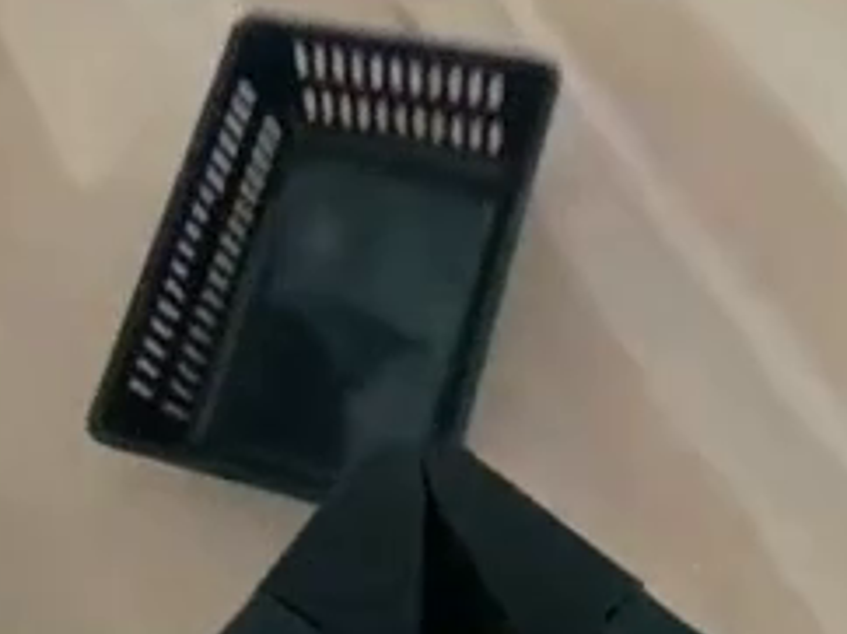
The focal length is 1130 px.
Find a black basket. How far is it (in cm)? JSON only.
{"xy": [295, 362], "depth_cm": 40.1}
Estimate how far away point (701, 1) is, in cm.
42.6
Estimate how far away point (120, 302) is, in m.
0.424
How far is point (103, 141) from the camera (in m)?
0.453
